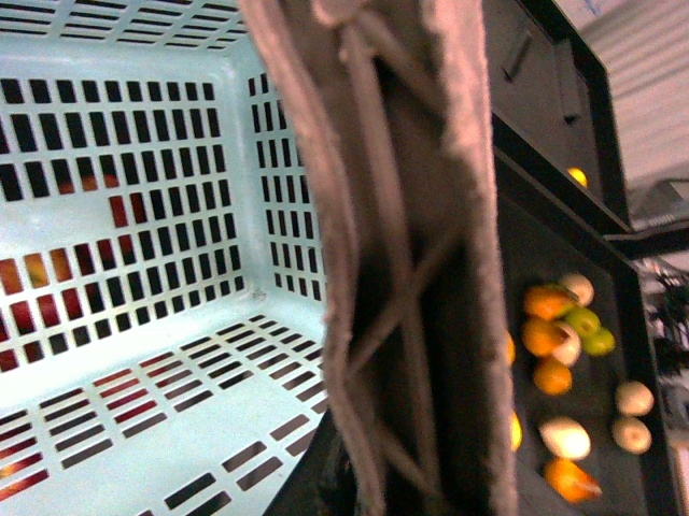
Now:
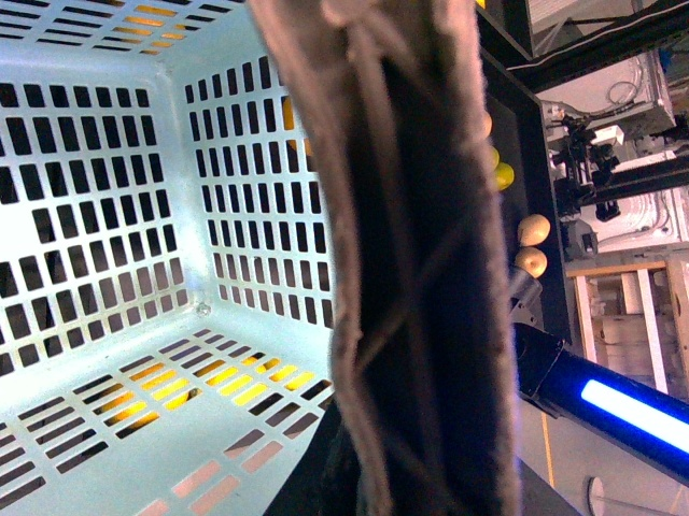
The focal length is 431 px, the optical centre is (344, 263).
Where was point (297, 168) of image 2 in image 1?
hidden
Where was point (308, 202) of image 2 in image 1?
hidden
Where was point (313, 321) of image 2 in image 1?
hidden
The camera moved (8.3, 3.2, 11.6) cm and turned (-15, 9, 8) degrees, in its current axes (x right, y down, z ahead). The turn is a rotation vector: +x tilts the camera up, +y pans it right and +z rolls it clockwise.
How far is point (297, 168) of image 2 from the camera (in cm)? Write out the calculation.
In image 1: hidden, so can't triangulate
Depth ≈ 28.1 cm
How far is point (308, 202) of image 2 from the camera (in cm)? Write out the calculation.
In image 1: hidden, so can't triangulate
Depth ≈ 27.7 cm
